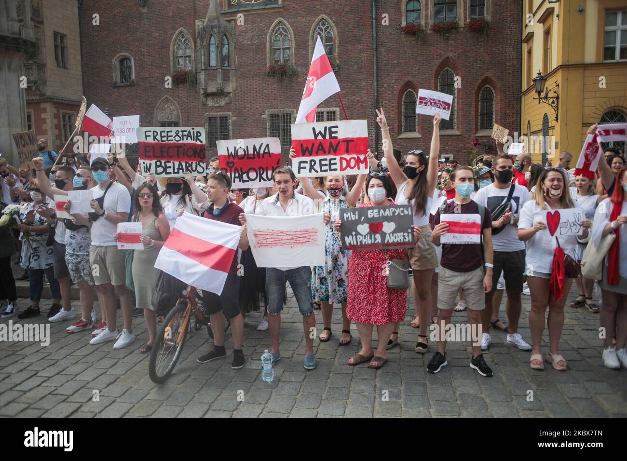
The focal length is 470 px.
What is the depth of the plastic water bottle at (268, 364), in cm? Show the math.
Edge pixels: (267, 349), (268, 383)
Real span: about 33.9 cm
Apparent span = sqrt((268 - 267)^2 + (383 - 349)^2) = 34 px
Depth = focal length * real span / apparent span = 470 * 33.9 / 34 = 468.6 cm
